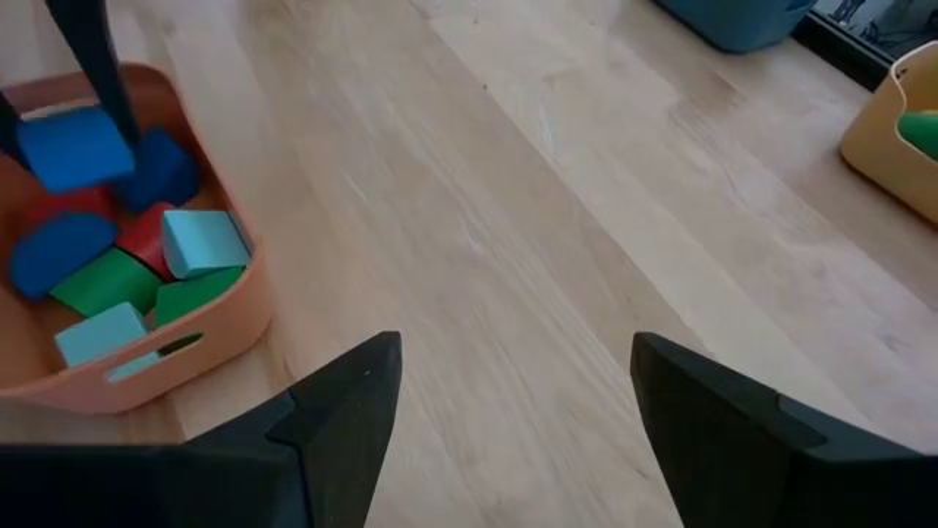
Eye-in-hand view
In the camera image, which side of the red block near (93, 204), right or left, is the one nearer the gripper?
=> Right
Suppose the picture were reflected as in a mirror. Where would the blue block near (76, 151) sit relative to the gripper, left or right?
=> Right
